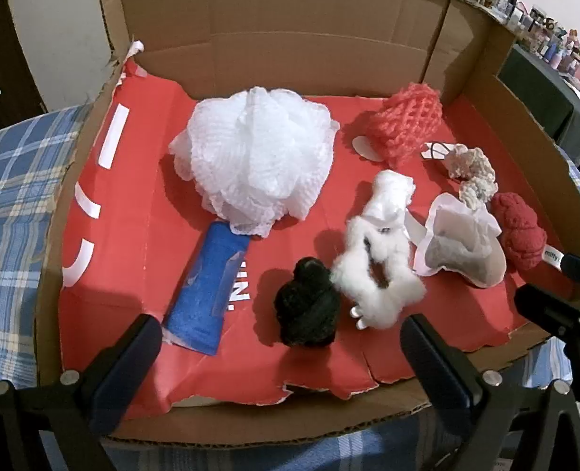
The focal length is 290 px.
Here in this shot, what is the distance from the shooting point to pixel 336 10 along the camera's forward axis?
0.19 metres

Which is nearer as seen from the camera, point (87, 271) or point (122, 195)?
point (87, 271)

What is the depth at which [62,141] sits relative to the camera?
21.2 cm

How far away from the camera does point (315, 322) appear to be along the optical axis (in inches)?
5.16

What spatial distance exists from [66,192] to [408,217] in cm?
21.6

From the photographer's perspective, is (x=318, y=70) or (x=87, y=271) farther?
(x=318, y=70)

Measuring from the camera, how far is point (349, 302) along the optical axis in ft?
0.54

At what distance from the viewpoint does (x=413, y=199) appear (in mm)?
211

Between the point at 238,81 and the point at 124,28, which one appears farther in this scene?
the point at 238,81

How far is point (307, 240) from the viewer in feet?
0.59

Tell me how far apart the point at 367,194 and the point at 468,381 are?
158 millimetres

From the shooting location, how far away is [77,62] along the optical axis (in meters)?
0.80

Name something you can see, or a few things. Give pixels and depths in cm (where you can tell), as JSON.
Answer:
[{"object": "red foam net", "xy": [412, 123]}, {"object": "blue roll", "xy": [208, 289], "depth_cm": 14.4}, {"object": "black scrunchie", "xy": [307, 308], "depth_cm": 13.3}, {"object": "cardboard box", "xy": [279, 32], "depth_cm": 20.0}, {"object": "white mesh pouf", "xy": [256, 155]}, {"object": "white fluffy star", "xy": [374, 275]}]

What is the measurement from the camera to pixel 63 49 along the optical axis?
2.375 feet

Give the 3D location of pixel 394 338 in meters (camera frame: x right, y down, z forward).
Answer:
(0.061, 0.059, 0.153)

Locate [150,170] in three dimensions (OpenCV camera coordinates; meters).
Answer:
(-0.093, -0.043, 0.176)

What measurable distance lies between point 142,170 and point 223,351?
125 millimetres

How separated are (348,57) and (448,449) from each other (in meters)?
0.32
